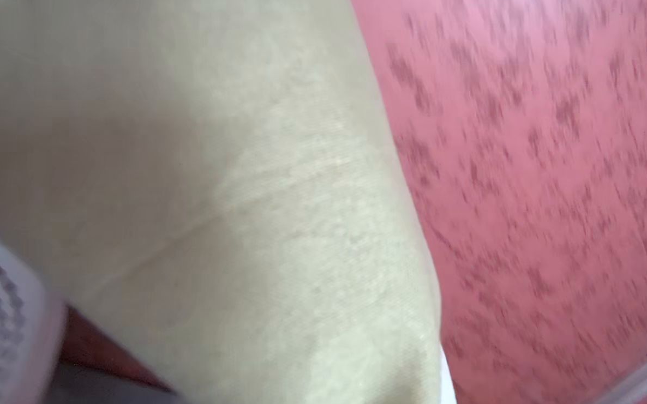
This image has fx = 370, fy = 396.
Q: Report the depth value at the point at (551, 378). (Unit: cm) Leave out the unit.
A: 55.8
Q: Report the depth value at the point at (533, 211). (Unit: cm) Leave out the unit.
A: 35.9
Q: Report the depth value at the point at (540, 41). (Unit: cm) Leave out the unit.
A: 26.9
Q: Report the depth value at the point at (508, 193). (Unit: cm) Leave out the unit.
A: 34.1
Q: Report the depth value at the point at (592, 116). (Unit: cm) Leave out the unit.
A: 30.9
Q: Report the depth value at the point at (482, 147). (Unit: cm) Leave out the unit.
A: 31.1
